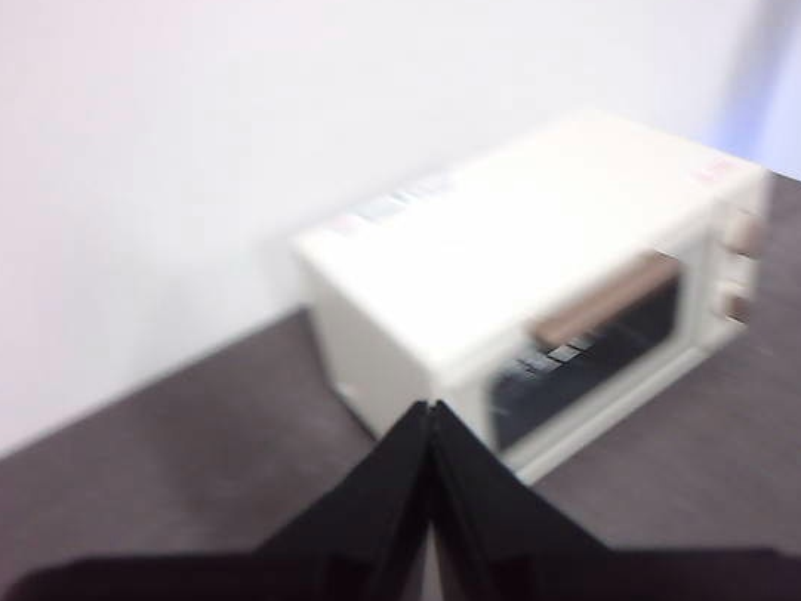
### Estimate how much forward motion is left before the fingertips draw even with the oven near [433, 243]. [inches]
16 inches

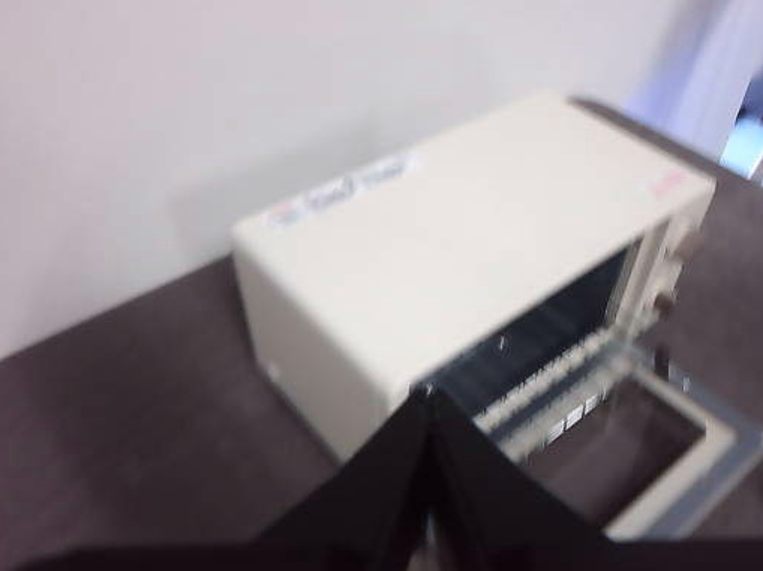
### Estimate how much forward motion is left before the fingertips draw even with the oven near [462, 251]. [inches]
15 inches

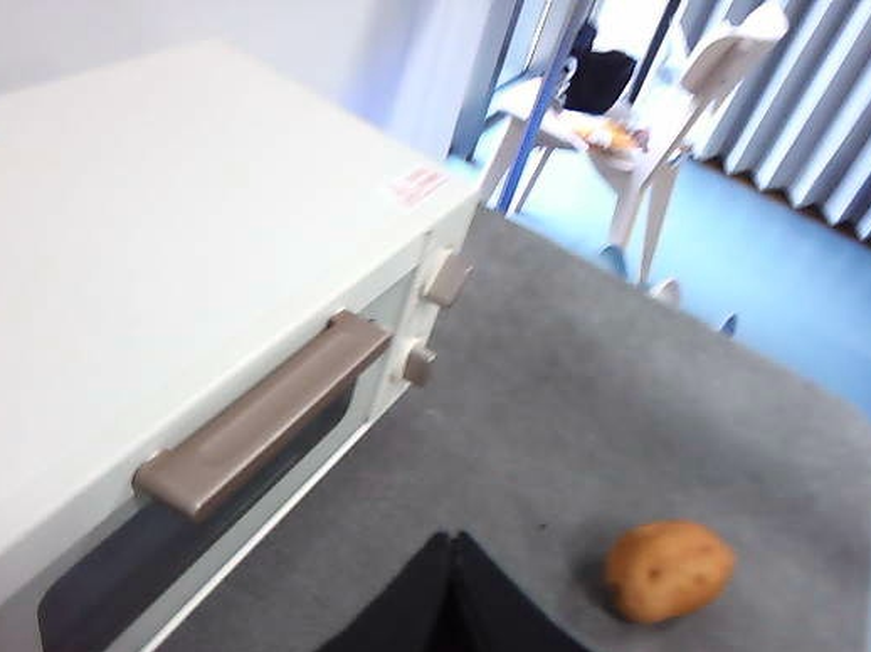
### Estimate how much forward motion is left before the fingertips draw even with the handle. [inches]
7 inches

